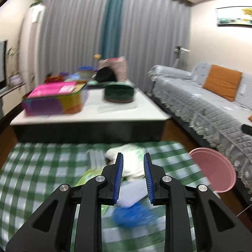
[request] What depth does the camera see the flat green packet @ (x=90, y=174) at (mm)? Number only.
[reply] 275
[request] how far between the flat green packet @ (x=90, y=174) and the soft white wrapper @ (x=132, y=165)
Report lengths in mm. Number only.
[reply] 111
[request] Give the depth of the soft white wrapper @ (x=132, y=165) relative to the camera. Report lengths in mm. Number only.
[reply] 296
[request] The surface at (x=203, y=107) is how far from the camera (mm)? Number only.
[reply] 772
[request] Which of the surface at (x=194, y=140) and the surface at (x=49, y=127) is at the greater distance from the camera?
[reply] surface at (x=194, y=140)
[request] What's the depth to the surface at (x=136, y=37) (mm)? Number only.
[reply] 1698
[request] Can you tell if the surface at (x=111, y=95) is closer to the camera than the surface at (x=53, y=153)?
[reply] nope
